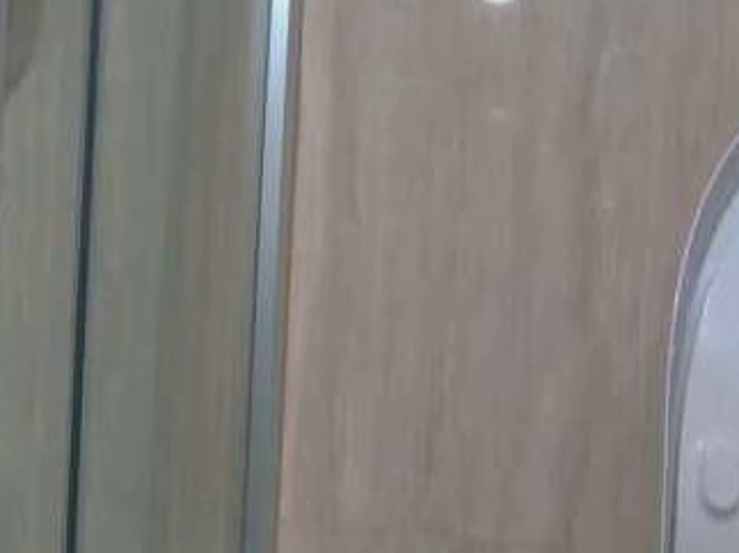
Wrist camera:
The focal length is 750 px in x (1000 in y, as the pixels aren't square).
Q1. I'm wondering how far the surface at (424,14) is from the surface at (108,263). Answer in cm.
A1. Between the surface at (108,263) and the surface at (424,14), the distance is 50.6 cm.

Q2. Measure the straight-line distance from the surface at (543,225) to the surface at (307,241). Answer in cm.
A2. distance from the surface at (543,225) to the surface at (307,241) is roughly 28.2 cm

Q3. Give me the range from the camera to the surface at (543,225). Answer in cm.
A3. The scene depth at the surface at (543,225) is 88.1 cm.

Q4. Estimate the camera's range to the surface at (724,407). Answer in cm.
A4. From the viewpoint of this photo, the surface at (724,407) is 54.5 cm away.

